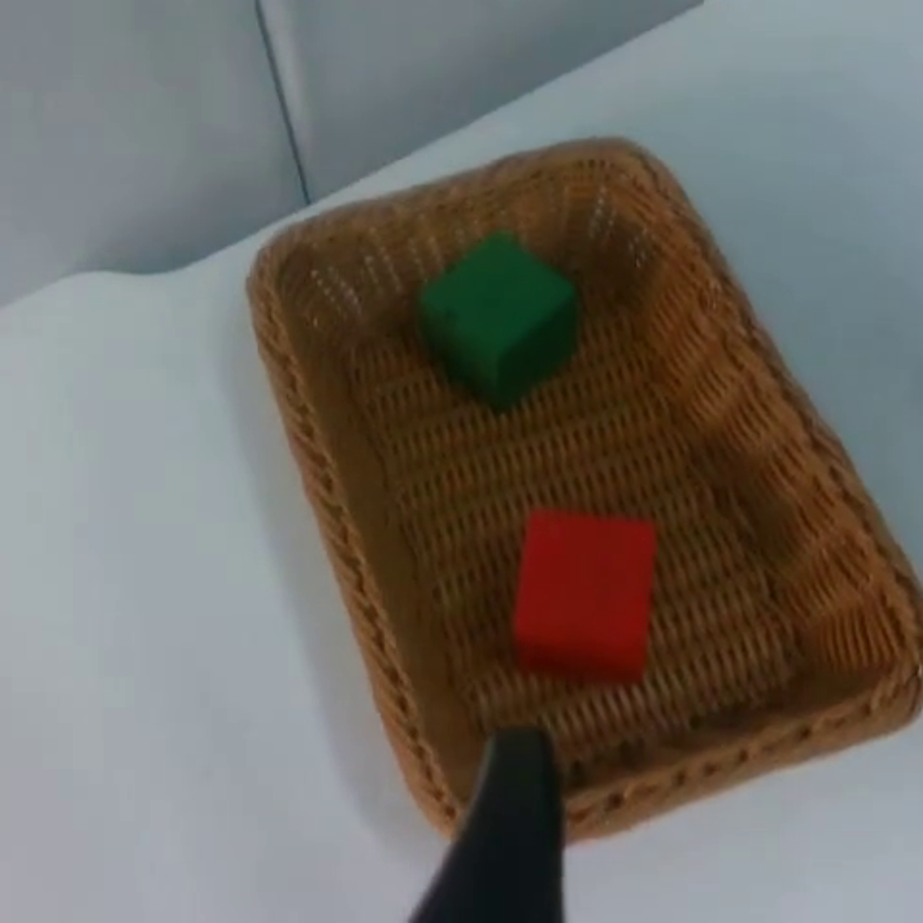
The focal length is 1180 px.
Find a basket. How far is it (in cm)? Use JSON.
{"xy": [795, 648], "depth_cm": 46.9}
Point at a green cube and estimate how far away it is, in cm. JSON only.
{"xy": [500, 318], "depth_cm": 49.5}
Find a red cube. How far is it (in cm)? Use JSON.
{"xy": [585, 568], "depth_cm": 43.7}
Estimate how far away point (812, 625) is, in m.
0.463
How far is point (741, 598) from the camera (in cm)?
48.1
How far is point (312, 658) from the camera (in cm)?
49.3
